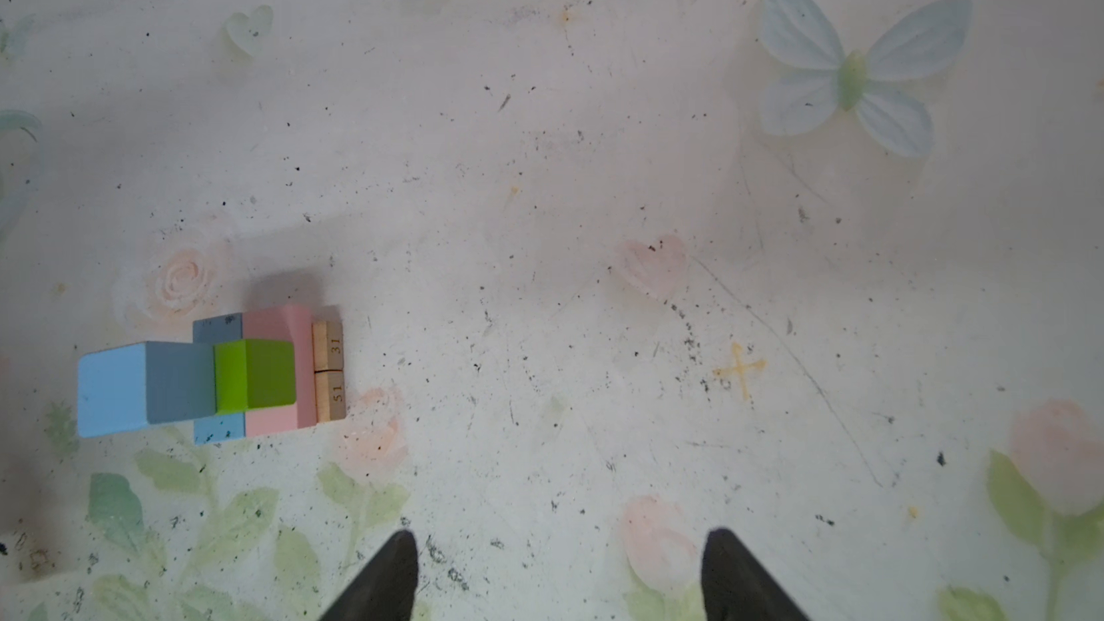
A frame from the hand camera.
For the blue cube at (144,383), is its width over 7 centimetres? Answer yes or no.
no
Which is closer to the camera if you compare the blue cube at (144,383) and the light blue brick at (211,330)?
blue cube
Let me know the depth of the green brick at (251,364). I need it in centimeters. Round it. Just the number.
20
